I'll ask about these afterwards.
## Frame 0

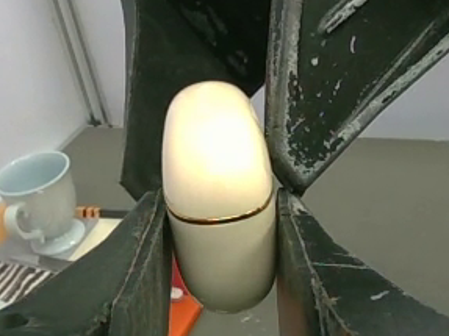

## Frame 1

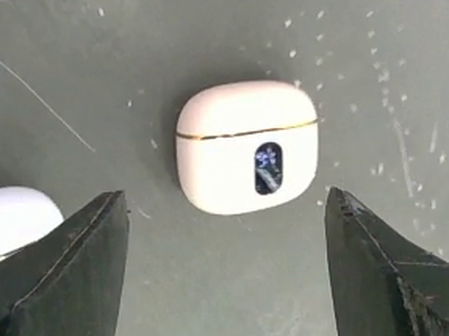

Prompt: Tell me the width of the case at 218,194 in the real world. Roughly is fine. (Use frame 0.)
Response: Something like 2 cm.

